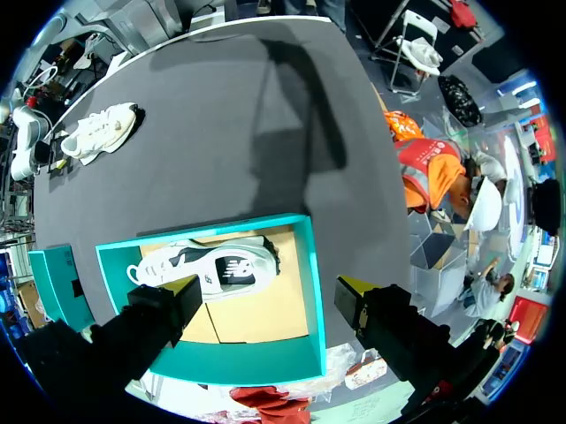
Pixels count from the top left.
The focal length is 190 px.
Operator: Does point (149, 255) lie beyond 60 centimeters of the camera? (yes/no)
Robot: no
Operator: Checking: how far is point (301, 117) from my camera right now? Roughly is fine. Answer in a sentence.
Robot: The distance between the camera and point (301, 117) comes out to 37 centimeters.
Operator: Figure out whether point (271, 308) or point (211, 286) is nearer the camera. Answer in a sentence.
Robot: In the depth comparison of point (211, 286) and point (271, 308), the closer one is point (211, 286).
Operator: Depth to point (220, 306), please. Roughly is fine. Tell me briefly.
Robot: Point (220, 306) is at a depth of 35 centimeters.
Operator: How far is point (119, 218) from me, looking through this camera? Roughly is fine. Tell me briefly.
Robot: From the lens, point (119, 218) is about 35 centimeters away.
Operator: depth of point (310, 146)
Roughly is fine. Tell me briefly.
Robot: In camera coordinates, point (310, 146) has a depth of 37 centimeters.
